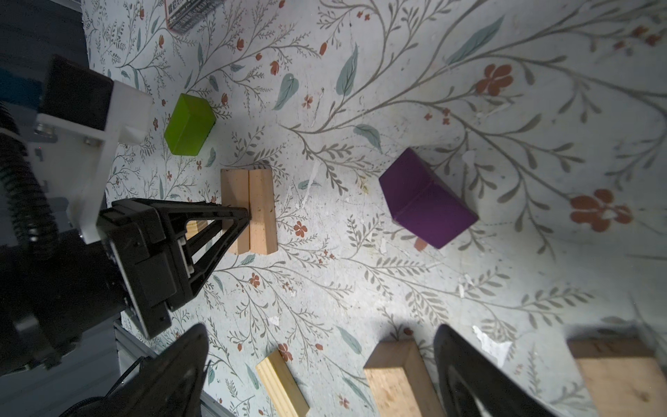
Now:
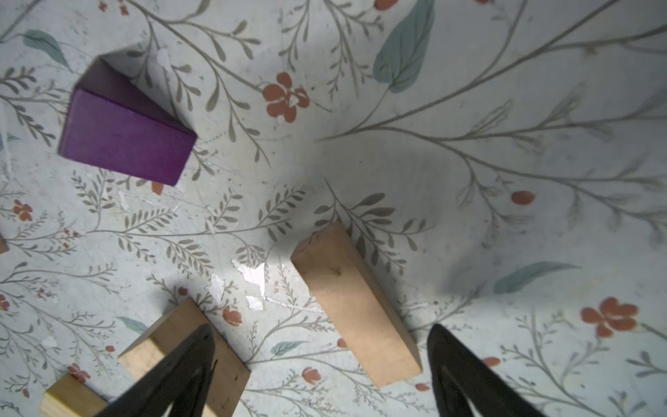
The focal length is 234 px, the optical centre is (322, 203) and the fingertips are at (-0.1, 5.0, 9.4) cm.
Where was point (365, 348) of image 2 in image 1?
out of view
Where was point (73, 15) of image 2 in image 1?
[400, 119]
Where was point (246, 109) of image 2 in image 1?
[544, 209]
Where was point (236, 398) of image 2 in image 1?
out of view
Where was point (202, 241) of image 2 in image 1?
[446, 299]
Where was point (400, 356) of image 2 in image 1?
out of view
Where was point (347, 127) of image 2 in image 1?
out of view
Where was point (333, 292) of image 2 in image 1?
[629, 414]
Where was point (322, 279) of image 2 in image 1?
[616, 395]
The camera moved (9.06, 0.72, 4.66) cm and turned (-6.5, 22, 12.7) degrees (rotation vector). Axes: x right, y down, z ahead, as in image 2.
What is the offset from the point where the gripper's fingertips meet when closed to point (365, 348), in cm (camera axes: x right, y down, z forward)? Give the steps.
In image 1: out of view, so can't triangulate
Depth ≈ 10.9 cm
Right of the camera ≈ 2.0 cm
Down from the camera ≈ 6.3 cm
Offset = (right, down, depth) − fingertips = (2.0, 6.3, 10.9) − (-0.1, 5.0, 9.4) = (2.1, 1.3, 1.5) cm
Would closing now pinch that exact spot? maybe
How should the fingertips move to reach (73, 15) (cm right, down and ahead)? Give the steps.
In image 1: (400, 119)
Lens distortion: small
With the camera's turn undone = (400, 119) rotated by (6.5, -22, -12.7) degrees = (286, 86)
Shift in x = 286 − 73 = 213 px
Pixels from centre = 286 − 322 = -36 px
Depth = (focal length × move right − pixels from centre × move ahead) / shift = (234 × 9.06 − (-36) × 4.66) / 213 = (2120.04 − (-167.76)) / 213 = 2287.8 / 213 = 10.7 cm
Right of the camera ≈ -11.4 cm
Down from the camera ≈ -8.1 cm
Offset = (right, down, depth) − fingertips = (-11.4, -8.1, 10.7) − (-0.1, 5.0, 9.4) = (-11.3, -13.1, 1.3) cm
Would closing now pinch that exact spot? no
